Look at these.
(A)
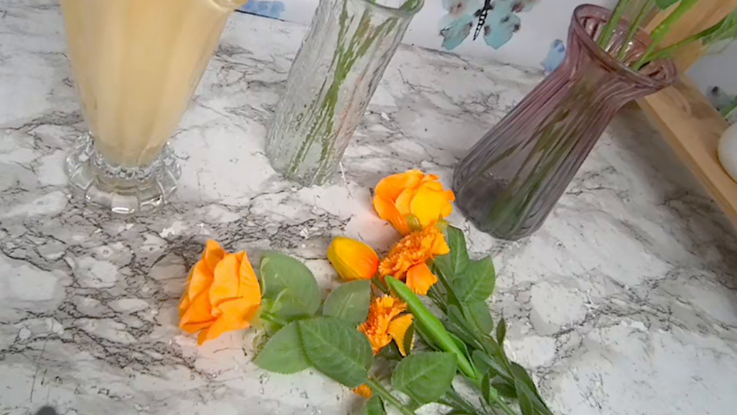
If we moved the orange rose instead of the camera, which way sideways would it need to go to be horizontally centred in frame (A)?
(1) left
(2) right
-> (2)
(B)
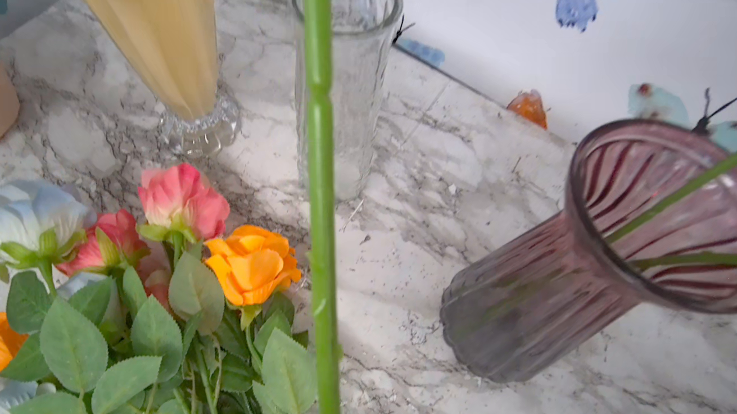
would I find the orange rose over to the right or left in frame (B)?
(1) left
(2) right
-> (1)
